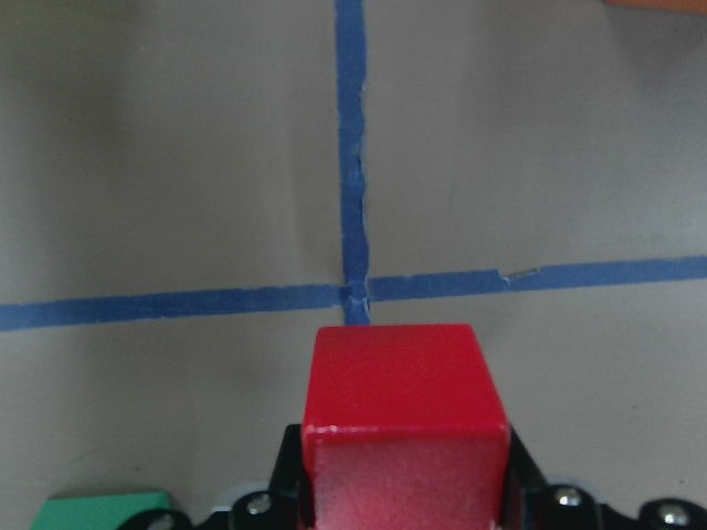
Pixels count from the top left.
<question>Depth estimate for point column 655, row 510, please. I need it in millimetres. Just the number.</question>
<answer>105</answer>
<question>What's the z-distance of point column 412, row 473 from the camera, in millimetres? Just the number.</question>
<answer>127</answer>
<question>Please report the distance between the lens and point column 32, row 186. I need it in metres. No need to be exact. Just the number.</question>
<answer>0.17</answer>
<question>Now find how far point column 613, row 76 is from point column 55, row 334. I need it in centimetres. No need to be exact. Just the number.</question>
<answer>22</answer>
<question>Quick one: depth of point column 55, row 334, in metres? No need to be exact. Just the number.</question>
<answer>0.18</answer>
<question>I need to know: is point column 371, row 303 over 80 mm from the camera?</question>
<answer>Yes.</answer>
